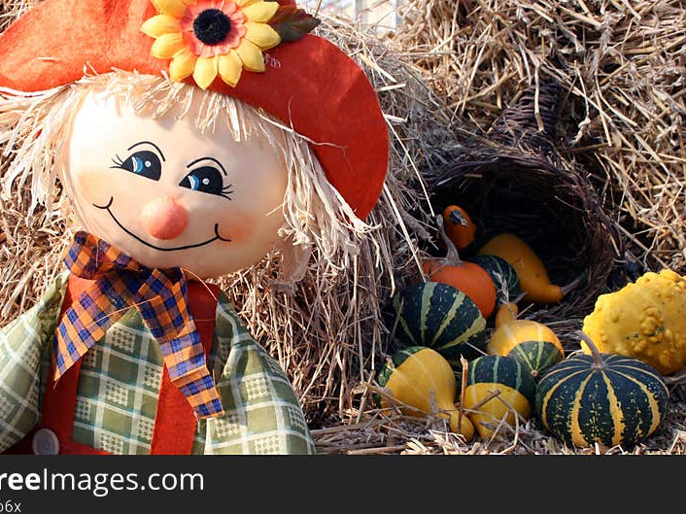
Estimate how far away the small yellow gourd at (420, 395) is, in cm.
203.3
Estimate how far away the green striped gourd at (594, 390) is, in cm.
188.6
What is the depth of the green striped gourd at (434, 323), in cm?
223.6
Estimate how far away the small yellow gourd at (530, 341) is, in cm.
223.4
